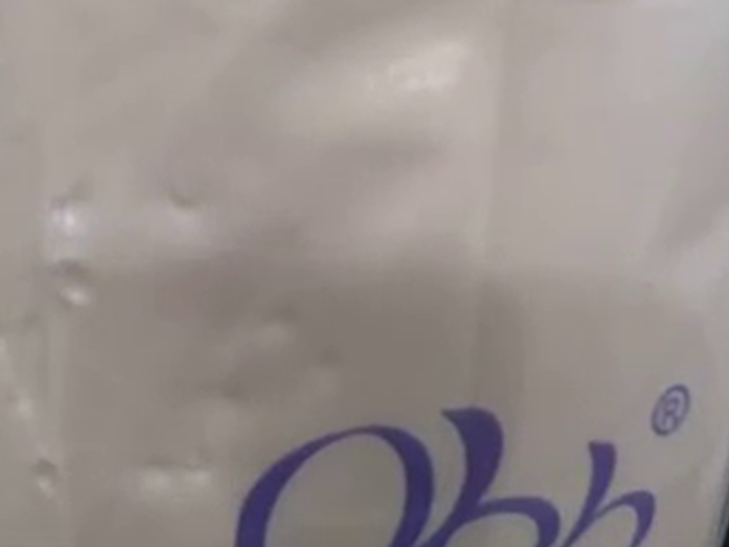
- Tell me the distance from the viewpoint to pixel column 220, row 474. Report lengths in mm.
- Approximately 67 millimetres.
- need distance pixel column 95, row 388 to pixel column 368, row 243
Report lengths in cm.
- Around 2.2 centimetres.
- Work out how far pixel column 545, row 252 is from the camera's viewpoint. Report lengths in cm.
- Close to 6.6 centimetres.
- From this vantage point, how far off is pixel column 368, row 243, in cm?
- I'd say 6.3 centimetres.
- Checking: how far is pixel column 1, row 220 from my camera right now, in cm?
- I'd estimate 6.0 centimetres.
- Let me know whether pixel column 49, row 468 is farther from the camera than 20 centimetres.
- No
